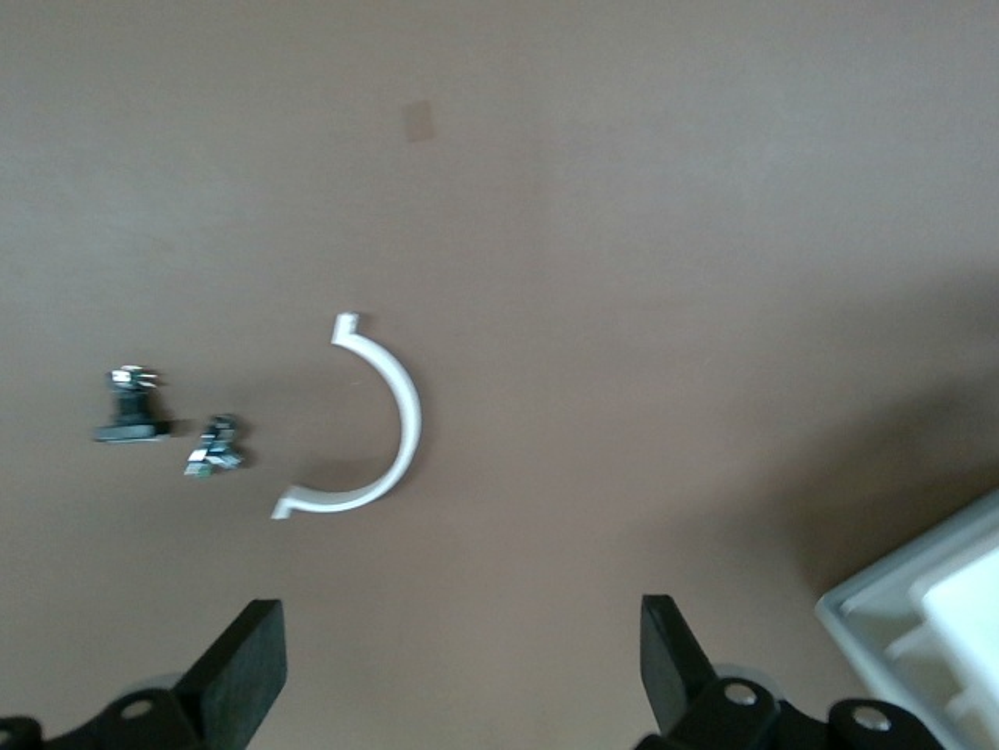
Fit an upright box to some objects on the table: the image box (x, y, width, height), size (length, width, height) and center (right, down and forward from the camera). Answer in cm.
white curved plastic part: [272, 312, 149, 207], [19.5, 9.9, 1.7], [-12.3, 5.1, 53.8] cm
black metal clamp: [94, 366, 76, 78], [6.4, 6.0, 2.2], [-32.5, 2.6, 53.1] cm

